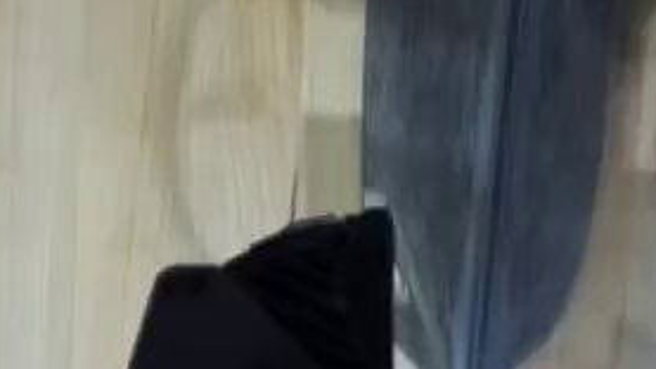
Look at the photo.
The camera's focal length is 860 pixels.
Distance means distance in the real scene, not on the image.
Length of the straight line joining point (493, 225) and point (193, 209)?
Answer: approximately 15.4 centimetres
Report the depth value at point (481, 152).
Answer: approximately 25.1 centimetres
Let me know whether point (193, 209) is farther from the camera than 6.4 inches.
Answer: yes
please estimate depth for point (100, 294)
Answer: approximately 37.4 centimetres
